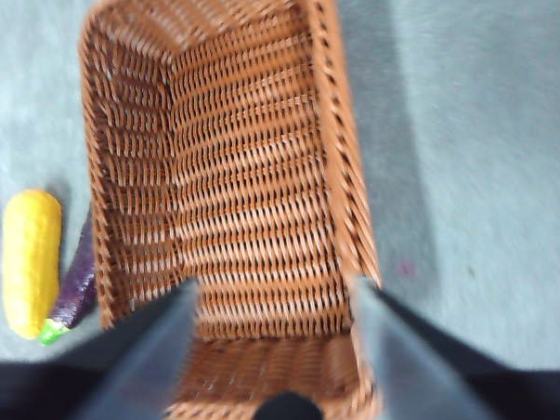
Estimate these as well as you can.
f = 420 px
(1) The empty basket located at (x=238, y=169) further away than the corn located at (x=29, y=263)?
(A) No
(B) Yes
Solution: A
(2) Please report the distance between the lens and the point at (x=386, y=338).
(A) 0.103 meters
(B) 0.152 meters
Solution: A
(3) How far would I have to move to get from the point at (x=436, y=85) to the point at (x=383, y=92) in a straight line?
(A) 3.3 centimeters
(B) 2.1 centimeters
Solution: A
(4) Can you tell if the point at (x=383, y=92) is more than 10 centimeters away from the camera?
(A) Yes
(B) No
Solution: A
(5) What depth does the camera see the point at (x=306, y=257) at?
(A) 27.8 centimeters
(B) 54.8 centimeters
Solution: A
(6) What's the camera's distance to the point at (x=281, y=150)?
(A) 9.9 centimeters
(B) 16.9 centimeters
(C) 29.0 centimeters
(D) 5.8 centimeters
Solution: C
